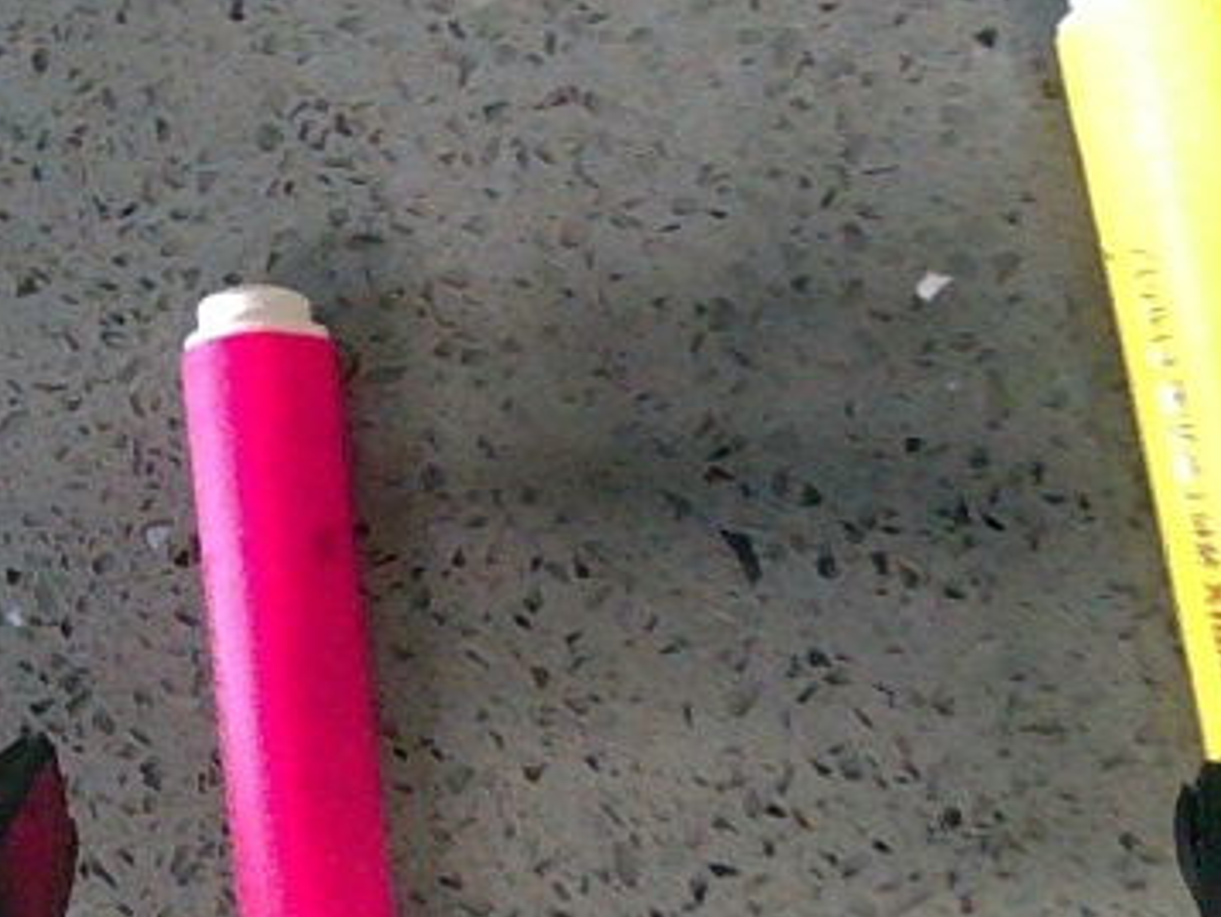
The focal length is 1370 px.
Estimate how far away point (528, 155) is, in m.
0.143
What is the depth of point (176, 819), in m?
0.145
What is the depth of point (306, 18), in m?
0.148
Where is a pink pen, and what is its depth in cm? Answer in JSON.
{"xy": [265, 425], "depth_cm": 13.4}
